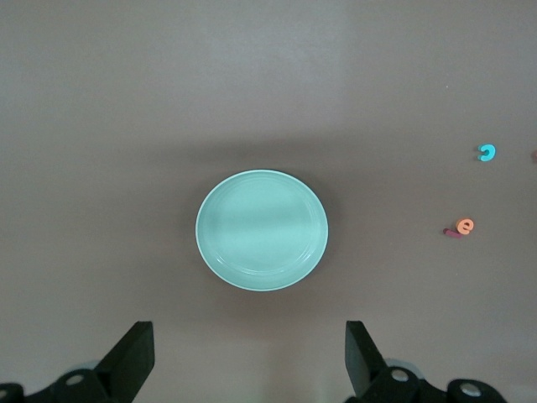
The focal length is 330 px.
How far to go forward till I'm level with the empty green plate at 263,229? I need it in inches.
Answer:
About 13.4 in
